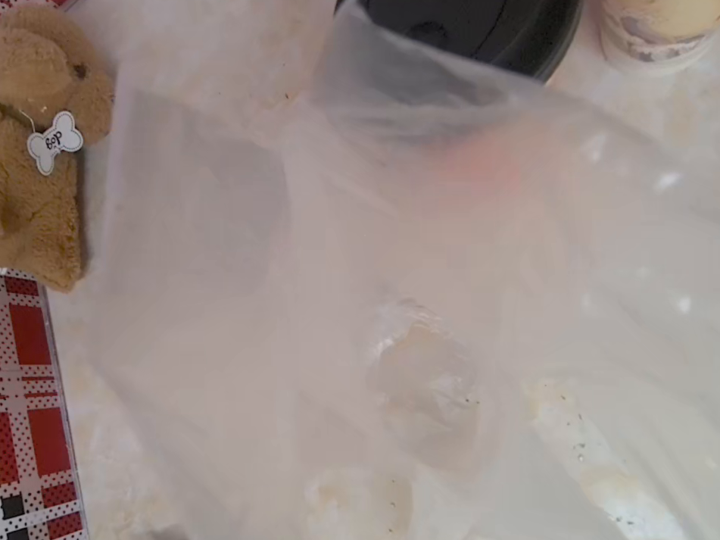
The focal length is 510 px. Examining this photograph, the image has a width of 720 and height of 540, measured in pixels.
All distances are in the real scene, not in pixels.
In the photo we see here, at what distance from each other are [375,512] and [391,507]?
0.01m

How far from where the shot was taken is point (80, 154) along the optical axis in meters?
0.49

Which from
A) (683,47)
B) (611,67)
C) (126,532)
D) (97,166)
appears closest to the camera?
(683,47)

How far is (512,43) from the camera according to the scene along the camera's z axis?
0.604 ft

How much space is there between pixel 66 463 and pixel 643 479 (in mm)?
528

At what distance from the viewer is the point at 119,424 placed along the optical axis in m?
0.44

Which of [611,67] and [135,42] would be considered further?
[135,42]

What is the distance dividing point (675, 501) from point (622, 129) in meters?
0.20

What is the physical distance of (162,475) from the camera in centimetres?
41.1

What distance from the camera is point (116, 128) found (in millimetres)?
485

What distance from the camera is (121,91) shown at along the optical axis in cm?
49.0

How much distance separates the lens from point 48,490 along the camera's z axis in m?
0.47

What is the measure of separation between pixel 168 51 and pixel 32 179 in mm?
166

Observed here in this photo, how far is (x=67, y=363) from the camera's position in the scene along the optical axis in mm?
469

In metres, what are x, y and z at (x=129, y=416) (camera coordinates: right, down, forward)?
(-0.211, 0.126, 0.432)

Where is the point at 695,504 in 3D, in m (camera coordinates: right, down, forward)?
(0.179, 0.121, 0.296)

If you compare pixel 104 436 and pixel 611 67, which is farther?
pixel 104 436

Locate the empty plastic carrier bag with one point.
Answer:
(494, 352)
